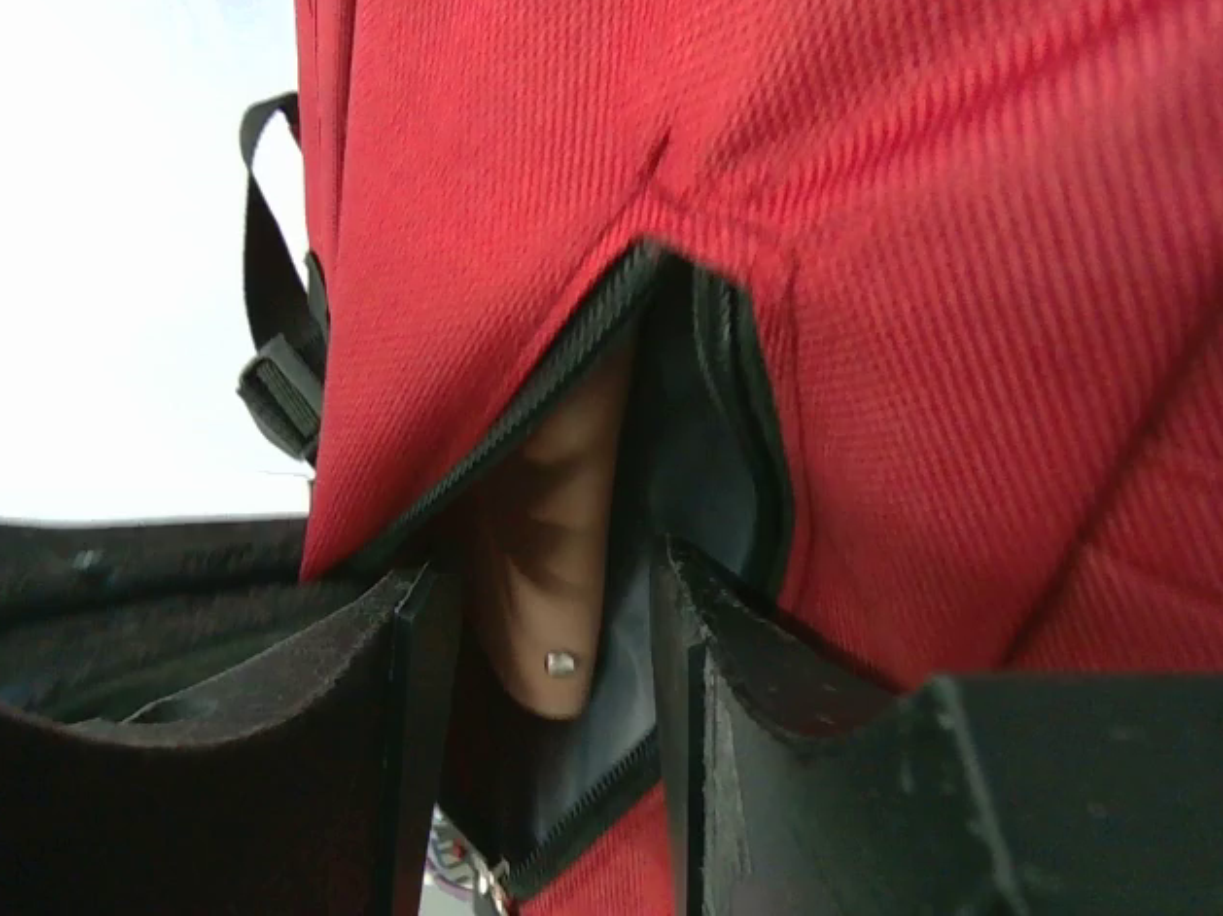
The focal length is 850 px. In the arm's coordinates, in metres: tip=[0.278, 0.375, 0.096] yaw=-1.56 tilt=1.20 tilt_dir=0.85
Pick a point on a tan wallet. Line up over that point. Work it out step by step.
Tan wallet: at (557, 537)
Spot straight below the gripper: (554, 557)
Error right in the picture ≈ 0.011 m
Error up in the picture ≈ 0.007 m
Picture right, in the arm's axes = (cos(yaw), sin(yaw)) = (cos(-1.56), sin(-1.56)) = (0.011, -1.000)
Picture up, in the arm's axes = (-sin(yaw), cos(yaw)) = (1.000, 0.011)
Move = error right * picture right + error up * picture up = 0.011 * (0.011, -1.000) + 0.007 * (1.000, 0.011) = (0.007, -0.011) m
Goal = tip + move = (0.278, 0.375) + (0.007, -0.011) = (0.285, 0.364) m
Distance to move = sqrt(0.007^2 + (-0.011)^2) = 0.013 m
Lined up before the move (within 0.02 m)? 0.013 < 0.02, so yes
